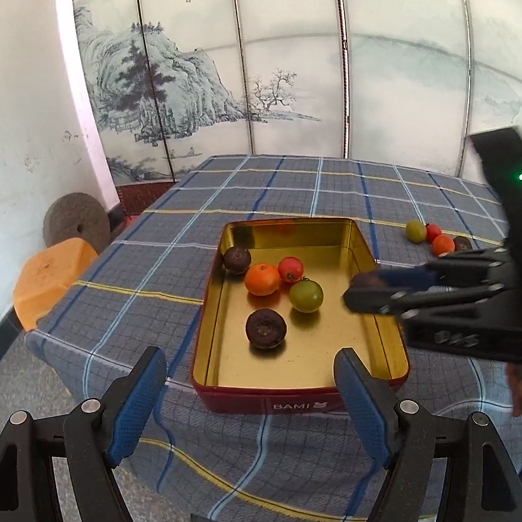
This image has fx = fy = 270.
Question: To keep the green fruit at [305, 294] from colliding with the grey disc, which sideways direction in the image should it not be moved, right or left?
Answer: left

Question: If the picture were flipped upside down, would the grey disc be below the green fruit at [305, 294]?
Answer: yes

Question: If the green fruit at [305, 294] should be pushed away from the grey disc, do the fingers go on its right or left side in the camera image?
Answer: left

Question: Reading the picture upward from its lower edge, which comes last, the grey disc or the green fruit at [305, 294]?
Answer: the grey disc

